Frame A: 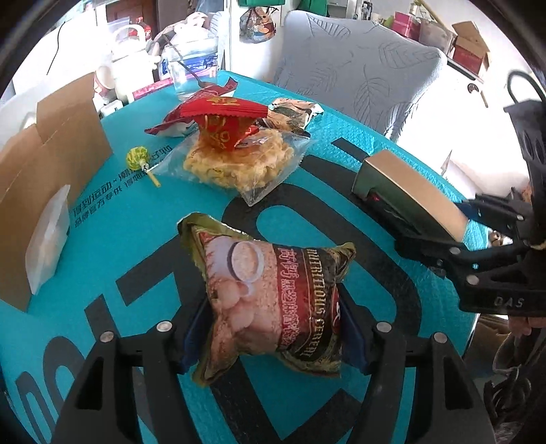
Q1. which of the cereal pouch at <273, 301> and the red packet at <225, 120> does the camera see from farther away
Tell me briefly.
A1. My answer is the red packet.

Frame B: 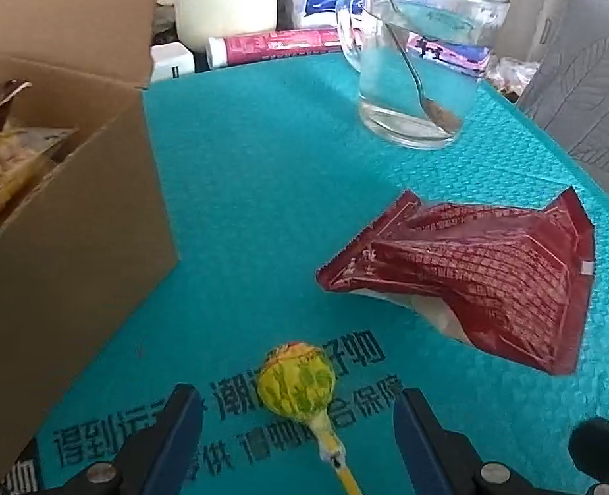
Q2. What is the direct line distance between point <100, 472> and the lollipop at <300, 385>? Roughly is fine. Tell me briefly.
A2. ~7 cm

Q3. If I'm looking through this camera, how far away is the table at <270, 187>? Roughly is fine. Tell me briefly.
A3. It's about 21 cm away.

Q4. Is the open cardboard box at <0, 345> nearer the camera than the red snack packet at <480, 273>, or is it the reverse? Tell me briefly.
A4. That would be the open cardboard box.

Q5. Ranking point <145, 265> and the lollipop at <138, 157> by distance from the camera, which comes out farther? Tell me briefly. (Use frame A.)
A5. the lollipop at <138, 157>

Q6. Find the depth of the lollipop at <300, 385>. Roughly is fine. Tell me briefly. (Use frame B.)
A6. It's about 12 cm away.

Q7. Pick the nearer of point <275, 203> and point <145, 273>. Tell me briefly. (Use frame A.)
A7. Point <145, 273>, by the look of it.

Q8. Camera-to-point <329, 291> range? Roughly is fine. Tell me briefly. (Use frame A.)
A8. Close to 8 cm.

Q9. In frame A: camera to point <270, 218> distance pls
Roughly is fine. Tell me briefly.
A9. Close to 15 cm.

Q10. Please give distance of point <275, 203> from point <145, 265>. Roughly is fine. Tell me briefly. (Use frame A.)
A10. ~11 cm

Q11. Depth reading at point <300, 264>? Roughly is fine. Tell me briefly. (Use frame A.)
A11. 8 cm from the camera.

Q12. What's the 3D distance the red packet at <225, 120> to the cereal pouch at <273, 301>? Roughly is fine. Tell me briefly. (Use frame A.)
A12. It's about 11 cm.

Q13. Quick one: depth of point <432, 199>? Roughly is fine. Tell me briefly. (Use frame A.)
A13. Roughly 12 cm from the viewpoint.

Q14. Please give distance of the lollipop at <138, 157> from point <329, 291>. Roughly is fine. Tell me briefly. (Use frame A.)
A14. Best guess: 20 cm.

